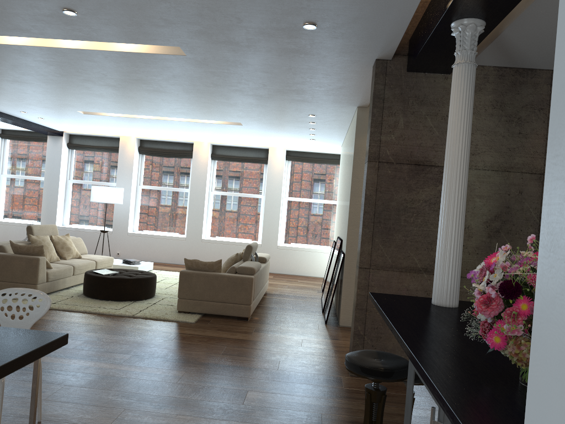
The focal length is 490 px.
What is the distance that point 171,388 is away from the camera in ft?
12.9

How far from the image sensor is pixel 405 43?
4.59 meters

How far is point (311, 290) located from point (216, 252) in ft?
10.4

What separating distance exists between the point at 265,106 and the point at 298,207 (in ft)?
16.8

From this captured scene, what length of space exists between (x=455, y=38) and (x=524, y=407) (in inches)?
115

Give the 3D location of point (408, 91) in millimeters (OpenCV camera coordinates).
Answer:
(1182, -1125, 4586)

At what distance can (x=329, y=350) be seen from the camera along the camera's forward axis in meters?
5.43

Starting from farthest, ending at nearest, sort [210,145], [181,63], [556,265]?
[210,145] > [181,63] > [556,265]

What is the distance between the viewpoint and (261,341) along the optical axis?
18.3 feet

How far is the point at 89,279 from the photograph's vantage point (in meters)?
7.06

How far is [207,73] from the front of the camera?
18.4 ft

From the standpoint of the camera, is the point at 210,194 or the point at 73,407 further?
the point at 210,194

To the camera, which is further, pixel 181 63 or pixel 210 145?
pixel 210 145

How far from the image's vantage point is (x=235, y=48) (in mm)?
4638

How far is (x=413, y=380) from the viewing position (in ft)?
7.35

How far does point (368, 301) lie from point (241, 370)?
1.34 m

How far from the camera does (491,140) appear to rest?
14.9ft

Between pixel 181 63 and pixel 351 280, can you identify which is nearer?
pixel 181 63

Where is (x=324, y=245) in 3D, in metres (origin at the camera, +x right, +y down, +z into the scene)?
(1.02, 0.83, 11.99)

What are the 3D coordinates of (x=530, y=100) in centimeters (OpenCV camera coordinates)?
(229, -103, 451)

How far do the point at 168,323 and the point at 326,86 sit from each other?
11.3 ft

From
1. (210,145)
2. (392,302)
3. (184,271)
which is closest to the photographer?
(392,302)

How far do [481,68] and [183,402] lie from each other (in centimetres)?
389
